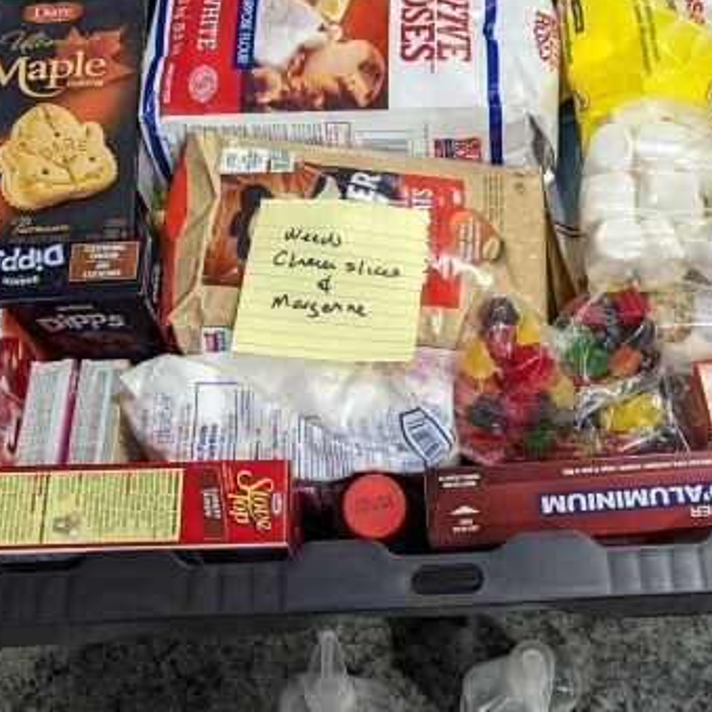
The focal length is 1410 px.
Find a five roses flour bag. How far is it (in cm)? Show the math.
Pixel: (360, 53)
Edge pixels: (150, 53), (557, 53)
Span in pixels = 557 - 150 = 407 px
Real span: about 24.1 cm
Distance from the camera = focal length * real span / span in pixels = 1410 * 24.1 / 407 = 83.5 cm
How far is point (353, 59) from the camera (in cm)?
82.7
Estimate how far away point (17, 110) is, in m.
0.823
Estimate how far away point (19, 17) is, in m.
0.855
